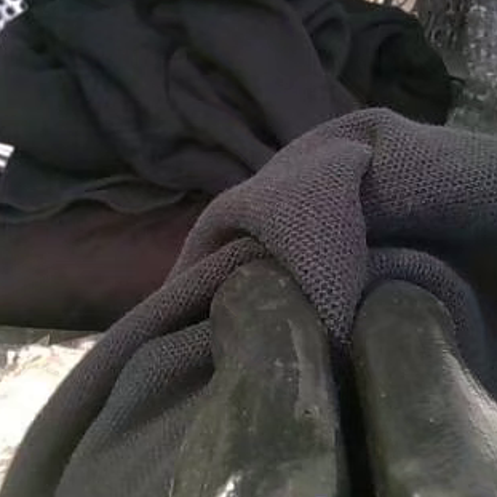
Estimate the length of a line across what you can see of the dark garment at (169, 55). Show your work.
Actual size ≈ 22.1 cm
Edge pixels: (4, 31), (450, 98)
Size in pixels = √((450 - 4)² + (98 - 31)²) = 451 px
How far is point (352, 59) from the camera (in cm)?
30.5
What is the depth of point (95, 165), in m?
0.250
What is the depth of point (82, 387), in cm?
11.1
